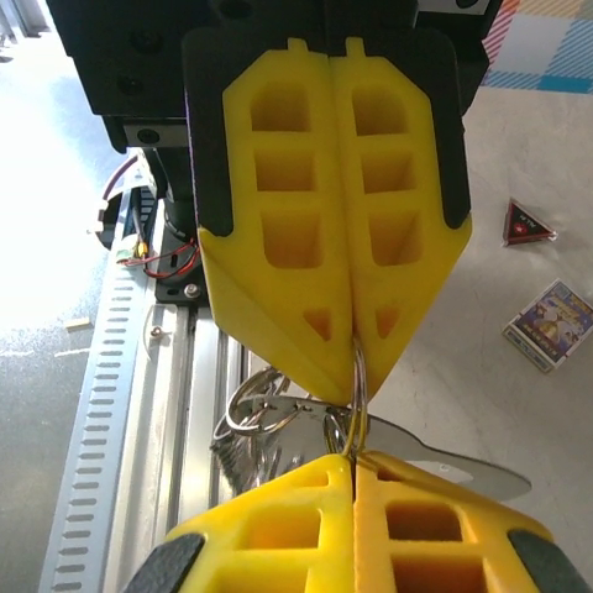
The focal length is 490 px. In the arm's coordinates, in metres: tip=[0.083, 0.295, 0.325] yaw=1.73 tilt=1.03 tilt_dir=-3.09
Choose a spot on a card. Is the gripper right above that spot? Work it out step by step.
Card: at (557, 321)
Going straight down, the gripper lands at: (279, 570)
Offset right in the image ≈ 0.254 m
Offset up in the image ≈ 0.212 m
Image right, in the arm's axes = (cos(yaw), sin(yaw)) = (cos(1.73), sin(1.73)) = (-0.159, 0.987)
Image up, in the arm's axes = (-sin(yaw), cos(yaw)) = (-0.987, -0.159)
Move = offset right · image right + offset up · image up = 0.254 · (-0.159, 0.987) + 0.212 · (-0.987, -0.159) = (-0.250, 0.217) m
Target = tip + move = (0.083, 0.295) + (-0.250, 0.217) = (-0.167, 0.512) m
Distance to move = √((-0.250)² + 0.217²) = 0.331 m
Lined up (within 0.02 m)? 0.331 ≥ 0.02, so no
